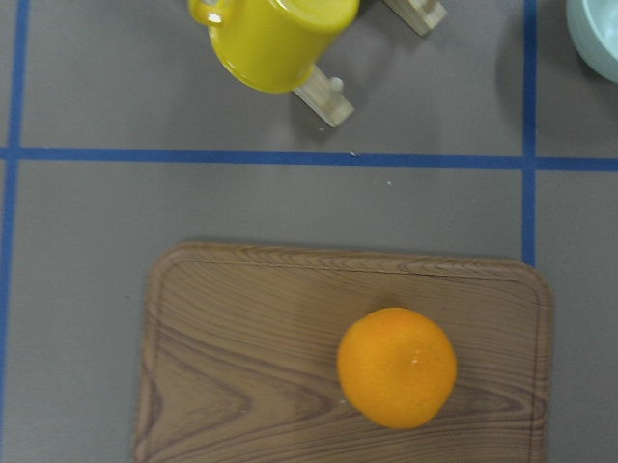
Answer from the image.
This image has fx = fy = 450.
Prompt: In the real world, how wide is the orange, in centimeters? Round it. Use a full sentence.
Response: To fit around the orange, the fingers should spread 7cm.

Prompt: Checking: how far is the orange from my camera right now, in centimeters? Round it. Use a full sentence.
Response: Looking through the camera, the orange is about 27cm away.

